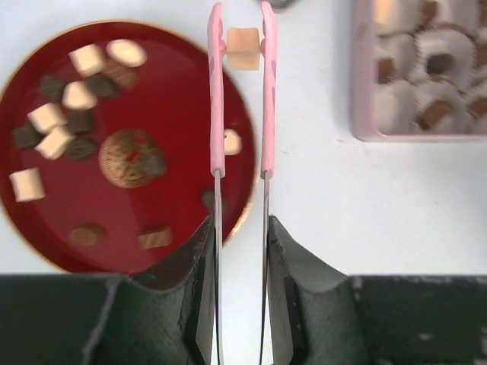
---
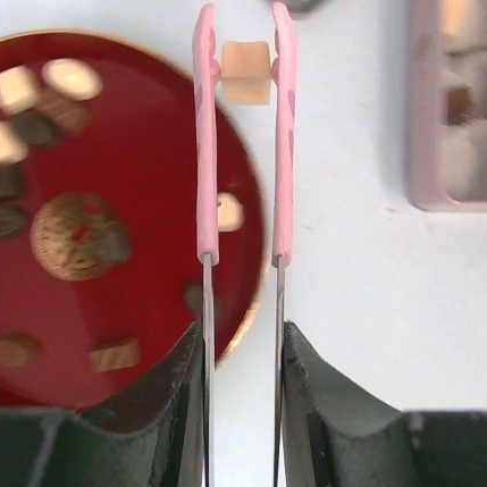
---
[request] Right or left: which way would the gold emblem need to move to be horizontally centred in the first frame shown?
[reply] right
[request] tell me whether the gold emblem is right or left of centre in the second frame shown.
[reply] left
